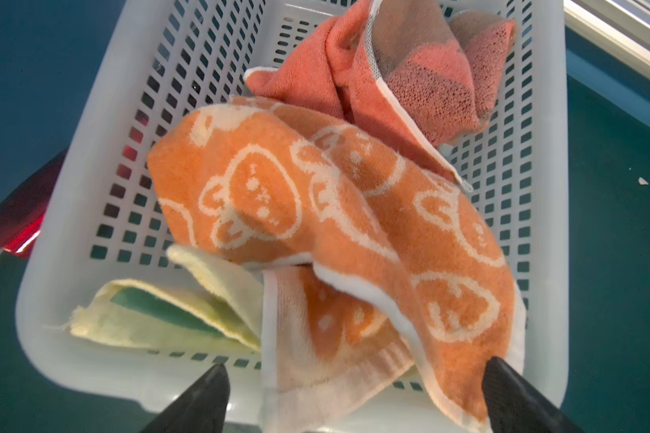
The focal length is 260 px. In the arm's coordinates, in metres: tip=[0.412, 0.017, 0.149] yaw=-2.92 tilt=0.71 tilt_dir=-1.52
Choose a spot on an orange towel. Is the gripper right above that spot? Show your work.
Orange towel: pixel (349, 206)
Where the gripper would land: (341, 340)
Gap right in the image ~ 0.002 m
Gap up in the image ~ 0.058 m
Image right, in the arm's axes = (cos(yaw), sin(yaw)) = (cos(-2.92), sin(-2.92)) = (-0.976, -0.220)
Image up, in the arm's axes = (-sin(yaw), cos(yaw)) = (0.220, -0.976)
Move = gap right * image right + gap up * image up = 0.002 * (-0.976, -0.220) + 0.058 * (0.220, -0.976) = (0.011, -0.057) m
Target = tip + move = (0.412, 0.017) + (0.011, -0.057) = (0.423, -0.040) m
Distance to move = sqrt(0.011**2 + (-0.057)**2) = 0.058 m
Lined up (within 0.02 m)? 0.058 >= 0.02, so no
